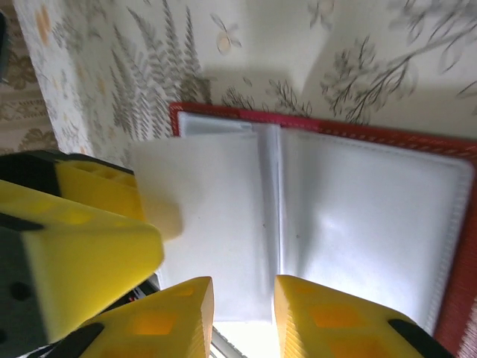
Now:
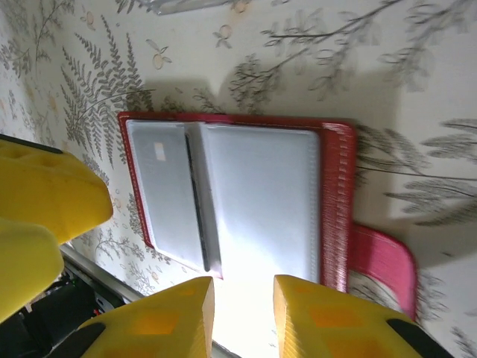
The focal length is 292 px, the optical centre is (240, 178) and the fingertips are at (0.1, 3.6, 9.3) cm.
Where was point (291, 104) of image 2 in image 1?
[422, 114]
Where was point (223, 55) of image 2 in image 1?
[317, 38]
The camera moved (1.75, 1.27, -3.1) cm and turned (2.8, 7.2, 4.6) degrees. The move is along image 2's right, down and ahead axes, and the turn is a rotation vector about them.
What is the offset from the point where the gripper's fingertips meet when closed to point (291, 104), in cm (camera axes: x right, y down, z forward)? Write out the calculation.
Same point in image 1: (422, 114)
Lens distortion: small
Without the rotation = (422, 114) rotated by (-2.8, -7.2, -4.6) degrees = (368, 121)
Disparity in x = 368 − 291 = 77 px
Pixels from centre = 368 − 240 = 128 px
Depth = (focal length × move right − pixels from centre × move ahead) ÷ disparity = (292 × 1.75 − 128 × (-3.1)) ÷ 77 = (511 − (-396.8)) ÷ 77 = 907.8 ÷ 77 = 11.8 cm
Right of the camera = (x − centre x) × depth ÷ focal length = (291 − 240) × 11.8 ÷ 292 = 2.1 cm
Down from the camera = (y − centre y) × depth ÷ focal length = (104 − 178) × 11.8 ÷ 292 = -3.0 cm
Offset = (right, down, depth) − fingertips = (2.1, -3.0, 11.8) − (0.1, 3.6, 9.3) = (2.0, -6.6, 2.5) cm
Between the fingers? no
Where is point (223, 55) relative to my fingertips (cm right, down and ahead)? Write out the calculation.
Same point in image 1: (317, 38)
Lens distortion: small
Without the rotation = (317, 38) rotated by (-2.8, -7.2, -4.6) degrees = (267, 54)
Disparity in x = 267 − 223 = 44 px
Pixels from centre = 267 − 240 = 27 px
Depth = (focal length × move right − pixels from centre × move ahead) ÷ disparity = (292 × 1.75 − 27 × (-3.1)) ÷ 44 = (511 − (-83.7)) ÷ 44 = 594.7 ÷ 44 = 13.5 cm
Right of the camera = (x − centre x) × depth ÷ focal length = (223 − 240) × 13.5 ÷ 292 = -0.8 cm
Down from the camera = (y − centre y) × depth ÷ focal length = (55 − 178) × 13.5 ÷ 292 = -5.7 cm
Offset = (right, down, depth) − fingertips = (-0.8, -5.7, 13.5) − (0.1, 3.6, 9.3) = (-0.9, -9.3, 4.2) cm
Between the fingers? no
